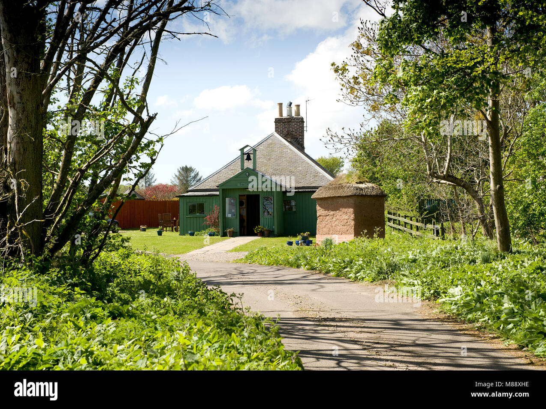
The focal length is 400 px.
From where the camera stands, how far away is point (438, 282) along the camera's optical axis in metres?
7.71

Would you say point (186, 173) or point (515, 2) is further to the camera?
point (186, 173)

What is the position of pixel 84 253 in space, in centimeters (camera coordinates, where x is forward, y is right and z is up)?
(763, -361, -94)

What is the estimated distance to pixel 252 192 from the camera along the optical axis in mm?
25042

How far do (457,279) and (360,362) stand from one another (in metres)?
3.88

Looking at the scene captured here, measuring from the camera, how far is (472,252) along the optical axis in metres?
9.49

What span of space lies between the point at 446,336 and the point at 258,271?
7.28 m

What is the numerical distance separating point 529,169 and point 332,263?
33.6 feet

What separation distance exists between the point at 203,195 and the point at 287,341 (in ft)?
75.6

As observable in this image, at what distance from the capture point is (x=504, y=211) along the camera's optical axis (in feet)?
32.1

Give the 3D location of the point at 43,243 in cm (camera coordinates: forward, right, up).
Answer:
(628, -362, -61)

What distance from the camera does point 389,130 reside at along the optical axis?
47.1 ft

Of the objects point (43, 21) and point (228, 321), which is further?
point (43, 21)

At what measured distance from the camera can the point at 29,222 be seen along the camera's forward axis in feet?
18.0

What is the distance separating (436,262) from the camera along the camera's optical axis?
9076 millimetres

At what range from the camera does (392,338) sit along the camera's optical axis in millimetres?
5377

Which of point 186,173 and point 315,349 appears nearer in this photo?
point 315,349

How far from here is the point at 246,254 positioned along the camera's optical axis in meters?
16.3

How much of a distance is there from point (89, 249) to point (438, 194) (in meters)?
13.9

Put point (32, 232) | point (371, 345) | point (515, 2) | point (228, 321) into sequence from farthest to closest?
point (515, 2) > point (32, 232) > point (371, 345) > point (228, 321)

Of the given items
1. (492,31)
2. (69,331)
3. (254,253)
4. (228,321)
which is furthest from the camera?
(254,253)

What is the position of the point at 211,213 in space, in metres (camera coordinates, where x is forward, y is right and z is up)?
(27.27, -4.22, -0.59)

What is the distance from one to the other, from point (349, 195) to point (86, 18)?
11521 mm
